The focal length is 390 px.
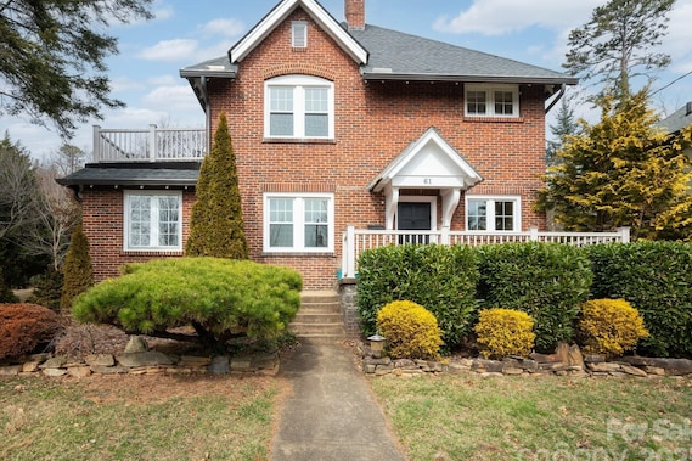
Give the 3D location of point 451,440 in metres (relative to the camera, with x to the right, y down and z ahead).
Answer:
(1.10, 2.19, 4.11)

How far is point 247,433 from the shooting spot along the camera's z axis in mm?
4188

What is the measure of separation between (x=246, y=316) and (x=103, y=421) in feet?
6.20

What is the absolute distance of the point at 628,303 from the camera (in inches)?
268

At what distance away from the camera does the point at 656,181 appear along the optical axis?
29.8 feet

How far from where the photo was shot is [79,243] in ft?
32.8

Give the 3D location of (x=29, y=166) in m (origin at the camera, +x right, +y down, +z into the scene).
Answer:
(-16.95, -3.46, 21.02)

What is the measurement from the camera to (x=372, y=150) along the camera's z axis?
36.5 ft

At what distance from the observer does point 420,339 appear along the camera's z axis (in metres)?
6.15

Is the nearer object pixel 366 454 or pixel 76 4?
pixel 366 454

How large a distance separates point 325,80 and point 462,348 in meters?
7.93

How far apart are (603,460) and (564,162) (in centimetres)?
858

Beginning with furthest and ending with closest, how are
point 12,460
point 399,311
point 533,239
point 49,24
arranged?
1. point 49,24
2. point 533,239
3. point 399,311
4. point 12,460

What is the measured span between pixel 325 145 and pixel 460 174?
148 inches

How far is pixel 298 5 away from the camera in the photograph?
11.0 meters

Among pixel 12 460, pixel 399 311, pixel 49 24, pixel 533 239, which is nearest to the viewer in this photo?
pixel 12 460

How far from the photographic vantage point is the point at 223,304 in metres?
5.05

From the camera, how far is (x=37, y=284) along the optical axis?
10140 millimetres

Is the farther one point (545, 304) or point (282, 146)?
point (282, 146)

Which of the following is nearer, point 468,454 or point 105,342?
point 468,454

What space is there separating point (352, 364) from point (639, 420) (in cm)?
385

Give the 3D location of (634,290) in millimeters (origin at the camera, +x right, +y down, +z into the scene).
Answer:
(5019, 1036, 6904)

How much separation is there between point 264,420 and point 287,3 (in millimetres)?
10511
